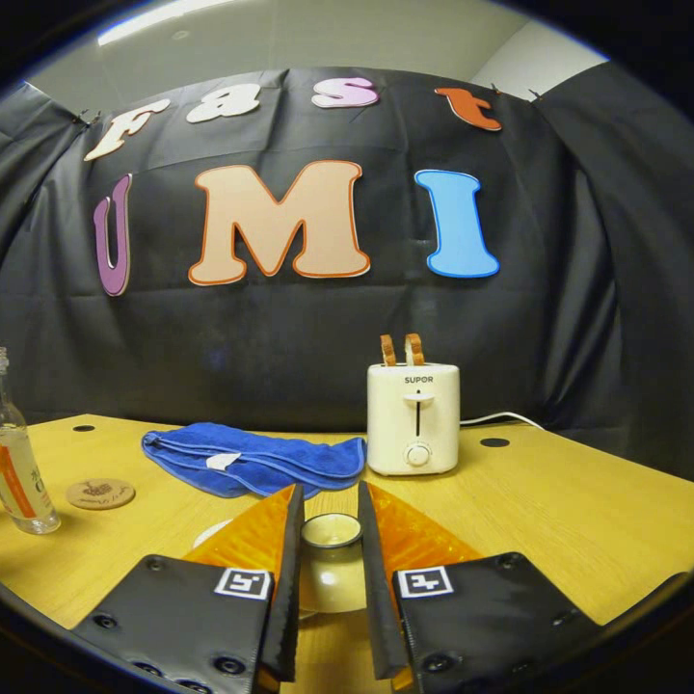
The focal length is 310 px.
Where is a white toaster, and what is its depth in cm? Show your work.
Pixel: (413, 417)
Edges: (367, 419), (459, 419)
Size in the image = 459 - 367 = 92 px
Real size: about 13.0 cm
Depth = focal length * real size / size in the image = 310 * 13.0 / 92 = 43.8 cm
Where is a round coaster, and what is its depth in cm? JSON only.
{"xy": [100, 493], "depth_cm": 24.7}
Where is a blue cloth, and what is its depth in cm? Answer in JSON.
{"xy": [256, 461], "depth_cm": 39.0}
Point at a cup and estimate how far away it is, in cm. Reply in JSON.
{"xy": [332, 564], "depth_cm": 8.8}
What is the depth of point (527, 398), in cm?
61.0
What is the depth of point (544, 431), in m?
0.539
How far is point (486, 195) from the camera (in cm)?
59.3
